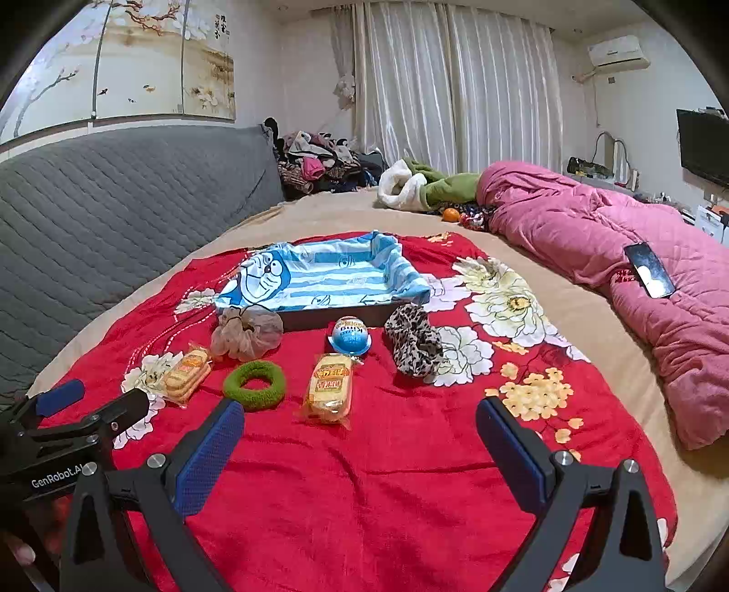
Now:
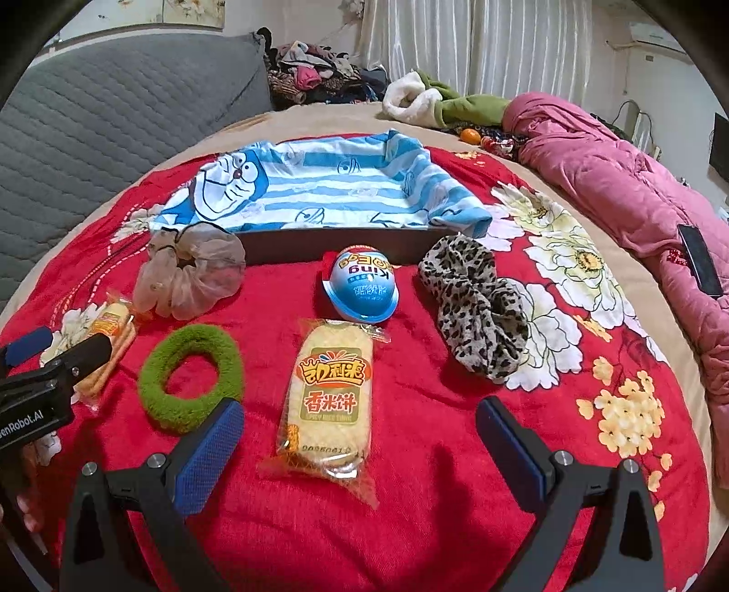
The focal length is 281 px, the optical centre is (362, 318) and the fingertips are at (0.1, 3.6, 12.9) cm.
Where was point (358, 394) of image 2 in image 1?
[342, 381]
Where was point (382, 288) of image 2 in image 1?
[358, 337]
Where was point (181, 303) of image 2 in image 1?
[245, 350]
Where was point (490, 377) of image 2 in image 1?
[414, 375]
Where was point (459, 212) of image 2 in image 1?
[409, 289]
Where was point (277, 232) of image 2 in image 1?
[301, 311]
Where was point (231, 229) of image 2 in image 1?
[272, 309]
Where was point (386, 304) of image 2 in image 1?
[362, 346]
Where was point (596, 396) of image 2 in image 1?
[501, 386]
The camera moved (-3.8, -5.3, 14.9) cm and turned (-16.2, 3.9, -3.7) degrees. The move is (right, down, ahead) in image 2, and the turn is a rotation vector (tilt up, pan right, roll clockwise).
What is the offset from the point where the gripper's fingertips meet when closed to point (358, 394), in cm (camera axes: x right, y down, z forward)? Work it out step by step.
Match in image 1: (342, 381)
Lens distortion: small
Corrected for the turn = (342, 381) rotated by (16.2, -3.9, 3.7) degrees = (322, 299)
Shift in y = 299 − 394 = -95 px
Pixels from centre = 299 − 318 = -19 px
Depth = (focal length × move down − pixels from centre × move ahead) / shift = (281 × (-5.3) − (-19) × 14.9) / (-95) = (-1489.3 − (-283.1)) / (-95) = -1206.2 / (-95) = 12.7 cm
Right of the camera ≈ -0.2 cm
Down from the camera ≈ 3.6 cm
From the fingertips = (right, down, depth) − fingertips = (-0.2, 3.6, 12.7) − (0.1, 3.6, 12.9) = (-0.3, 0.0, -0.2) cm
Is that point where the fingertips would close? yes
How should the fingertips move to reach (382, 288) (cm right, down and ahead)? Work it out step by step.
Match in image 1: (358, 337)
Lens distortion: small
Corrected for the turn = (358, 337) rotated by (16.2, -3.9, 3.7) degrees = (340, 256)
Shift in x = 340 − 382 = -42 px
Pixels from centre = 340 − 362 = -22 px
Depth = (focal length × move right − pixels from centre × move ahead) / shift = (281 × (-3.8) − (-22) × 14.9) / (-42) = (-1067.8 − (-327.8)) / (-42) = -740 / (-42) = 17.6 cm
Right of the camera = (x − centre x) × depth / focal length = (382 − 362) × 17.6 / 281 = 1.3 cm
Down from the camera = (y − centre y) × depth / focal length = (288 − 318) × 17.6 / 281 = -1.9 cm
From the fingertips = (right, down, depth) − fingertips = (1.3, -1.9, 17.6) − (0.1, 3.6, 12.9) = (1.2, -5.5, 4.7) cm
Is that point where the fingertips would close? no
